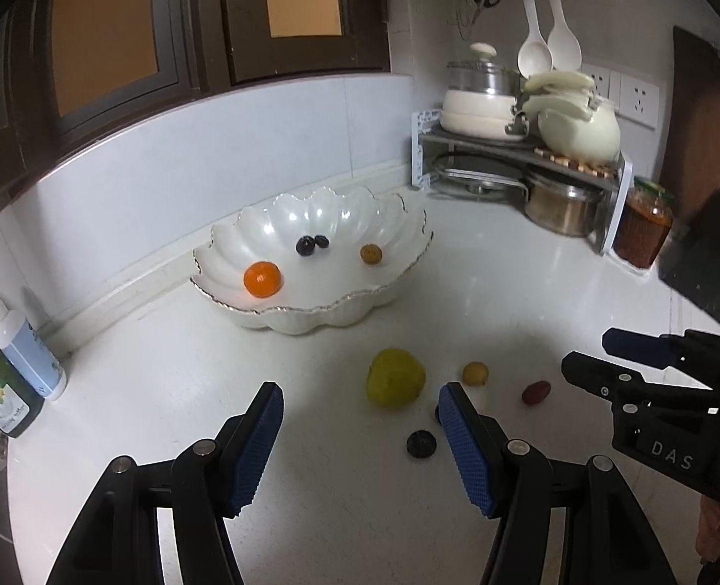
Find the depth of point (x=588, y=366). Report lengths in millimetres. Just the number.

125

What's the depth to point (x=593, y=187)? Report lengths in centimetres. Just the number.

37.9

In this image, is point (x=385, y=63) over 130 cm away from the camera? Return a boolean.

False

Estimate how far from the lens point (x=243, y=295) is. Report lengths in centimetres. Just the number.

34.7

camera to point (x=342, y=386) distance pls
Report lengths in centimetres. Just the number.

25.8

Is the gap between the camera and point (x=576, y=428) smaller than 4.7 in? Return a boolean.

False

